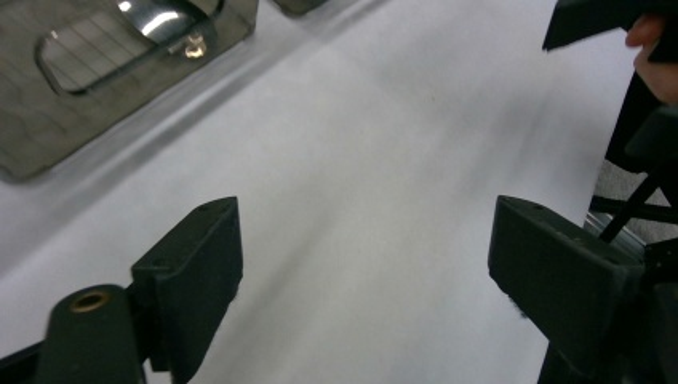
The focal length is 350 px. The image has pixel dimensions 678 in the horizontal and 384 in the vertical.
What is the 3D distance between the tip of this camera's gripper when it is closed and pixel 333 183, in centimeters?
7.8

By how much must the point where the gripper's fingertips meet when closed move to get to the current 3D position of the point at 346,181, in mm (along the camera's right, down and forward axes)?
(-6, -13, 79)

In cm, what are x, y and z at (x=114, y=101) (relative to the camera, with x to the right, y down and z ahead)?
(-9.9, -4.0, 15.2)

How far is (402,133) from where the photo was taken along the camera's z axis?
219mm

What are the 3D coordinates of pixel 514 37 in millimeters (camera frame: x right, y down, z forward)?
(153, -135, 301)

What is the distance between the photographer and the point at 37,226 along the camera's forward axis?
0.461ft

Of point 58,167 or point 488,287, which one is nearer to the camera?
point 58,167

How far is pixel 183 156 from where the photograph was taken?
171 millimetres

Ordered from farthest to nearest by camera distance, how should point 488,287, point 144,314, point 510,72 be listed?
point 510,72
point 488,287
point 144,314

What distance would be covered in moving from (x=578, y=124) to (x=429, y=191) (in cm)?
16.5

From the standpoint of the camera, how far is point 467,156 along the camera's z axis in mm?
228

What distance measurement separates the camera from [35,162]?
14.1cm

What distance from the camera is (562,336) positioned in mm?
72

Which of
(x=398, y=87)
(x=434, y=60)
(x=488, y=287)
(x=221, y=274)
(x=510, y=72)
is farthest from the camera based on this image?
(x=510, y=72)

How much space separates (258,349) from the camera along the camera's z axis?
0.481ft

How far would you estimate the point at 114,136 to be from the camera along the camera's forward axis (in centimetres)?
16.4

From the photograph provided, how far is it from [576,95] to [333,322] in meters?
0.283

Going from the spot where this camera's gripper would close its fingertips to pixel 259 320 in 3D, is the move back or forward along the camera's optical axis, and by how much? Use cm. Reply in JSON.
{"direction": "forward", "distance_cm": 3.8}

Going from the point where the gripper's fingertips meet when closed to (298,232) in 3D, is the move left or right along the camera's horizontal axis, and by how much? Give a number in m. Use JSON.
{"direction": "left", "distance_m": 0.030}

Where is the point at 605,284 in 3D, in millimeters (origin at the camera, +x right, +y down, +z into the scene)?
(48, 17, 62)

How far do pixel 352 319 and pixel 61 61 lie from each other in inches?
7.41

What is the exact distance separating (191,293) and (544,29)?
37.5 cm

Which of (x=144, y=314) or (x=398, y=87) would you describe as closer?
(x=144, y=314)

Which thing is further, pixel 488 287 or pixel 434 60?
pixel 434 60

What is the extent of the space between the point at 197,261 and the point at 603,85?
379mm

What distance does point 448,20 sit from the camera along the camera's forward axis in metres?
0.282

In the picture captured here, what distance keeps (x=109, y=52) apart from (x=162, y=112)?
0.044m
